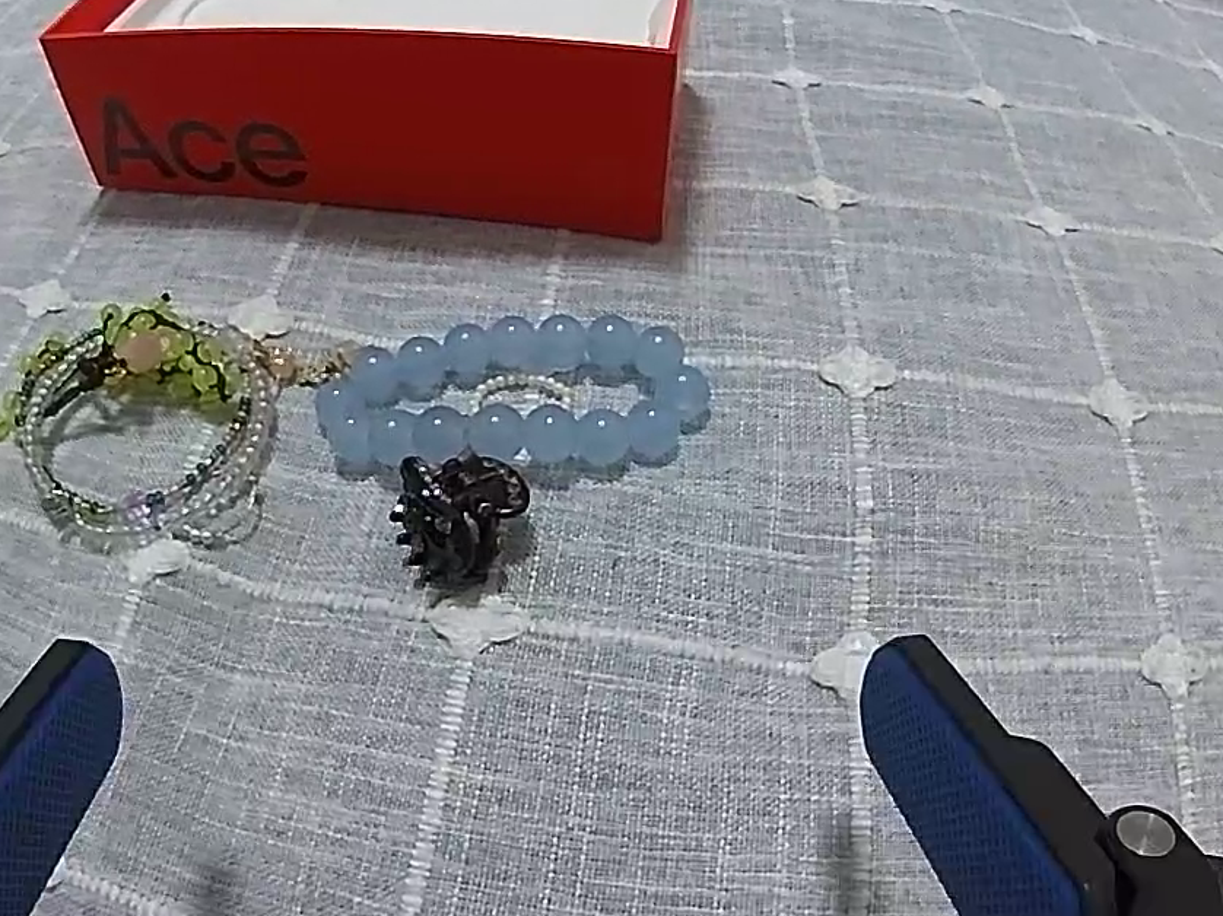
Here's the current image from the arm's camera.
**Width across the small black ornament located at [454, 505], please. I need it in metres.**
Approximately 0.021 metres.

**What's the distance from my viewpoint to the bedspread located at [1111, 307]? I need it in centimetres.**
Approximately 20.4 centimetres.

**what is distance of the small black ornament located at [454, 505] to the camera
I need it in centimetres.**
Approximately 16.6 centimetres.

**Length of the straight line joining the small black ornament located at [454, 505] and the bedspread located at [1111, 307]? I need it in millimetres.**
Approximately 185 millimetres.

